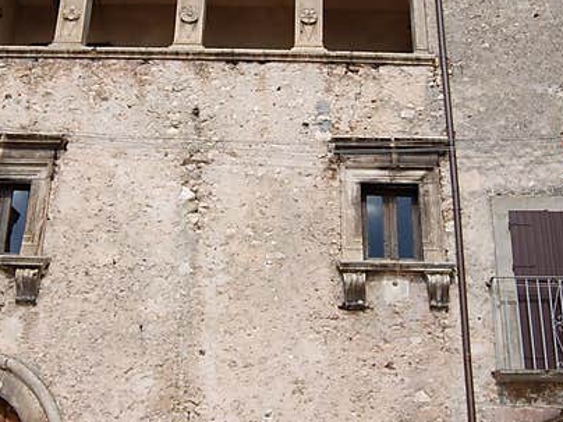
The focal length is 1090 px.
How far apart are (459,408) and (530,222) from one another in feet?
7.49

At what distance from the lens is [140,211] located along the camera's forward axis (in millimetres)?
12223

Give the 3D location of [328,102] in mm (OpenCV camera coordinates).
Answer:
(557, -1299, 12931)

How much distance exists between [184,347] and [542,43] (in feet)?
18.8

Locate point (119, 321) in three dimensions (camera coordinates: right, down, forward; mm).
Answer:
(-1729, 1168, 11635)

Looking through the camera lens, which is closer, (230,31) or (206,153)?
(206,153)

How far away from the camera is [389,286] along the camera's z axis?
38.9 ft

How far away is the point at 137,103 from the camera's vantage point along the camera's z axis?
42.4 feet

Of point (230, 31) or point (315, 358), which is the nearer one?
point (315, 358)

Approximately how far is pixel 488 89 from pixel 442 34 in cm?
95

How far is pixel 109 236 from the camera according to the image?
39.7 feet

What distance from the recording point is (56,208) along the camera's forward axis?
12.3 meters

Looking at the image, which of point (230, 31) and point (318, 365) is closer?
point (318, 365)

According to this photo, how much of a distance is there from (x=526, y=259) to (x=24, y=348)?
17.9ft

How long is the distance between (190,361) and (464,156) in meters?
3.95

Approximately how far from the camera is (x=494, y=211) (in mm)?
12243

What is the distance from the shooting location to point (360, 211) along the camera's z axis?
485 inches

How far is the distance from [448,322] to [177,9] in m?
5.27

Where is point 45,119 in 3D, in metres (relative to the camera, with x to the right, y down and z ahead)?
(-2.80, -1.09, 12.82)

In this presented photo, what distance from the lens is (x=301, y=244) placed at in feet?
39.6

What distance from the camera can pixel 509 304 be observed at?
38.4 ft
